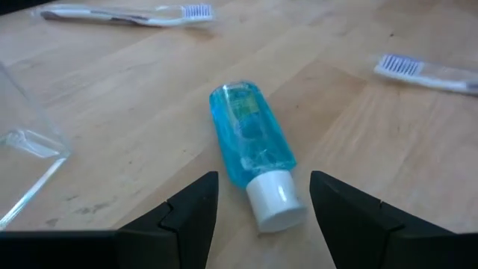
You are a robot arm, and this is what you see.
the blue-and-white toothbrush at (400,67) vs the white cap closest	The white cap
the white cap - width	19 mm
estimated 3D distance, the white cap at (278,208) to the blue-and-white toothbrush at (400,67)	154 mm
